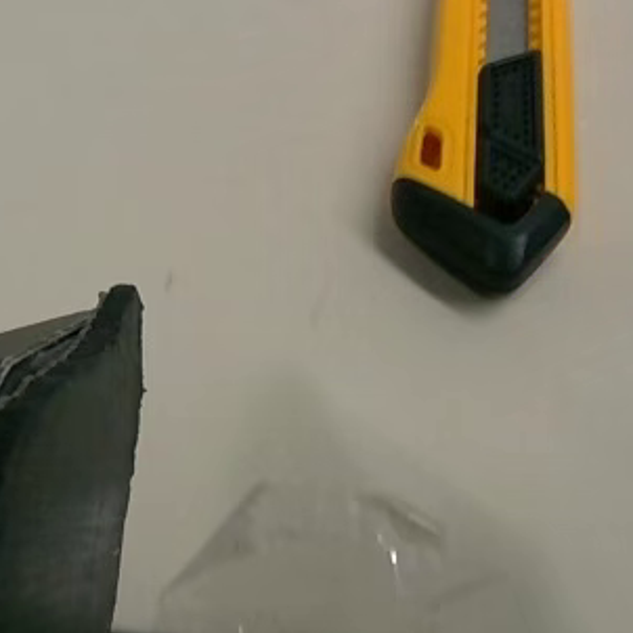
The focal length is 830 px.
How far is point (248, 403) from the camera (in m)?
0.140
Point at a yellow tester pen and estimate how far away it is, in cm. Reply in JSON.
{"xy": [483, 189], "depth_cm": 15.2}
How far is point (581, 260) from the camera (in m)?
0.163
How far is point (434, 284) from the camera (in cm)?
15.7
